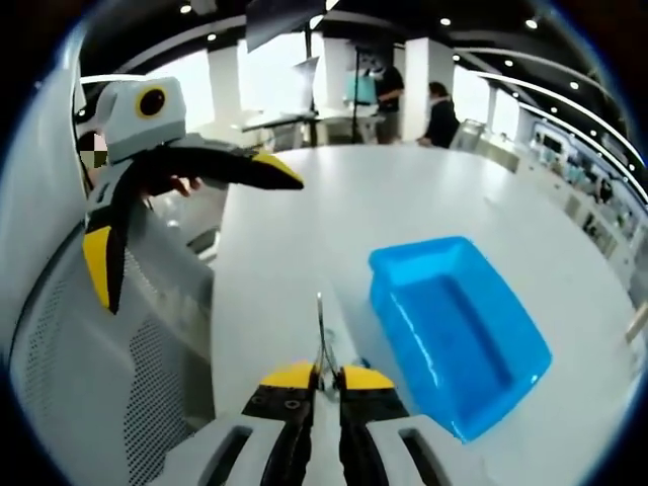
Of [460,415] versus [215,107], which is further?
[215,107]

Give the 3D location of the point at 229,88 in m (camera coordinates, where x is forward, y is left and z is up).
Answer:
(2.423, 1.590, 2.793)

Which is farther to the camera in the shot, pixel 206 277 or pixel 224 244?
pixel 224 244

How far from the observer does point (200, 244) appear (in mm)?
838

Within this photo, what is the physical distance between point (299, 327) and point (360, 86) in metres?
1.890

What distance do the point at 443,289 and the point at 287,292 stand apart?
172 millimetres

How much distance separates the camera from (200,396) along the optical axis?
14.1 centimetres

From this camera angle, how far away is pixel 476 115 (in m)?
2.528

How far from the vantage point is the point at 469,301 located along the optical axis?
0.635ft

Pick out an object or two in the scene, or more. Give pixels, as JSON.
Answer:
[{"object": "tweezers", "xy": [322, 339]}]

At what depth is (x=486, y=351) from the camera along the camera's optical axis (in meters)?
0.154

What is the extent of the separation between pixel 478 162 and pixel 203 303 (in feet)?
3.375

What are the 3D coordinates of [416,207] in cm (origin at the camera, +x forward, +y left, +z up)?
(35.1, -16.0, 9.2)

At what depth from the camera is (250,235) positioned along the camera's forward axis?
29.4 cm

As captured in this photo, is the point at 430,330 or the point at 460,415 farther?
the point at 430,330

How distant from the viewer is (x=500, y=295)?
15.3 centimetres

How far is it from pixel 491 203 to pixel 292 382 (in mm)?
547

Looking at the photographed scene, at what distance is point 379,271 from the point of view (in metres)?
0.173
